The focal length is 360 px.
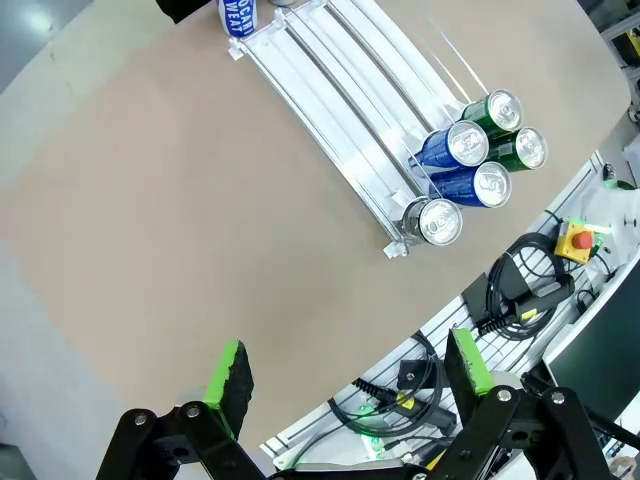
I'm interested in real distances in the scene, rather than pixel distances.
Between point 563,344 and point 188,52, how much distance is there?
0.92 meters

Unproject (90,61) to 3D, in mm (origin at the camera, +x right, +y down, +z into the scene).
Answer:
(-1035, -829, 1257)

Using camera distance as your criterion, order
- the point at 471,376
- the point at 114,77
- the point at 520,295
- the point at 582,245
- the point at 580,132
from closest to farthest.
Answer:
1. the point at 471,376
2. the point at 114,77
3. the point at 580,132
4. the point at 582,245
5. the point at 520,295

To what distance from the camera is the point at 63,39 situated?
4.026 feet

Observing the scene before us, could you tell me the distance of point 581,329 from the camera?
2.181ft

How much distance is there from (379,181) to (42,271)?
0.55 m

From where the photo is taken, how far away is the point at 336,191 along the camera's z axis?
49.6cm

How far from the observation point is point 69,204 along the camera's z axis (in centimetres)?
45.9

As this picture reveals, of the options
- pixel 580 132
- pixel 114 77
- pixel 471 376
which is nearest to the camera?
pixel 471 376

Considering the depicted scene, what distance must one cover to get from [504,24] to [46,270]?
88.4 cm

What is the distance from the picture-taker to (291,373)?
51.2cm

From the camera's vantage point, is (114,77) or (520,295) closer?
(114,77)

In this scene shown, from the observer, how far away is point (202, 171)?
1.564ft

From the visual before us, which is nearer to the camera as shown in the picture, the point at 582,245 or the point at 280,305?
the point at 280,305

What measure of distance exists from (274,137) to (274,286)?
206 millimetres

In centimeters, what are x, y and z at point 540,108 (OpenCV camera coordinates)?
(38.7, -23.9, 52.1)

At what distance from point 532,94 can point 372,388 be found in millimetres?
621

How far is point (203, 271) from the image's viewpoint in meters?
0.49

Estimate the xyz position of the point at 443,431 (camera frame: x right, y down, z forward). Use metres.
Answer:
(0.263, 0.396, 0.668)

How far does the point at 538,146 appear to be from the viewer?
1.225ft

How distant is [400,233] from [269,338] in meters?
0.24

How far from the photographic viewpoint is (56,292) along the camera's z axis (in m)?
0.47
